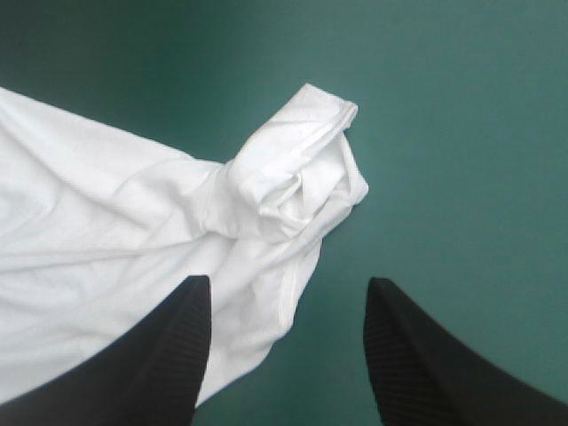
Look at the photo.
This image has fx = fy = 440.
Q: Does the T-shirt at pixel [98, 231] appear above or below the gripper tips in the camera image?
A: The T-shirt at pixel [98, 231] appears above the gripper tips in the camera image.
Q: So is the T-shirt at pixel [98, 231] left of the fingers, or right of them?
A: Horizontally, the T-shirt at pixel [98, 231] is offset from the gripper to the left.
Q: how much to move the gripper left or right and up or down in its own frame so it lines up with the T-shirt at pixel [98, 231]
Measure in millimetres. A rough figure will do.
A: To center the T-shirt at pixel [98, 231] on the tool axis, the gripper moves 146 millimeters left and 77 millimeters down.
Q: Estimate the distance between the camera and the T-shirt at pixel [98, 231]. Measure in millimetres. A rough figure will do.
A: Relative to the camera, the T-shirt at pixel [98, 231] sits at a depth of 344 millimeters.
